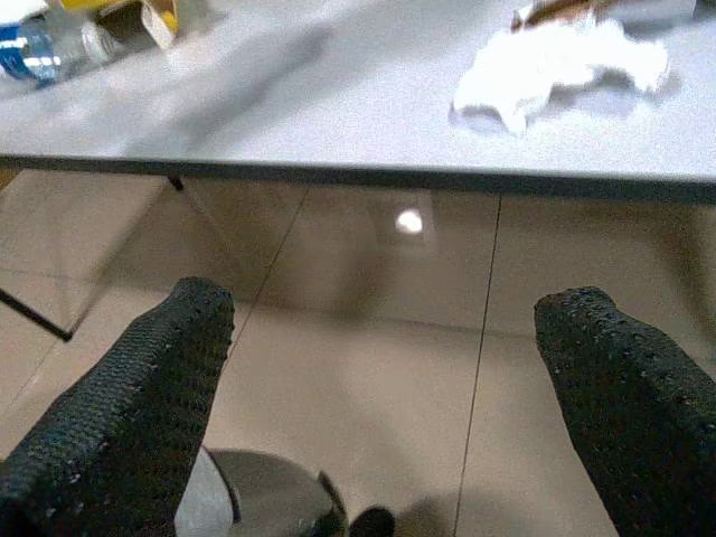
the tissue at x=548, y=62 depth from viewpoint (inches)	8.5
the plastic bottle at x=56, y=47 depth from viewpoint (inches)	16.5
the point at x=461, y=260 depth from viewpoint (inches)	37.2
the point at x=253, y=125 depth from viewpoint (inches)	11.3
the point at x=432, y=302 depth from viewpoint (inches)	35.8
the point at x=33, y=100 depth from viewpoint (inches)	16.1
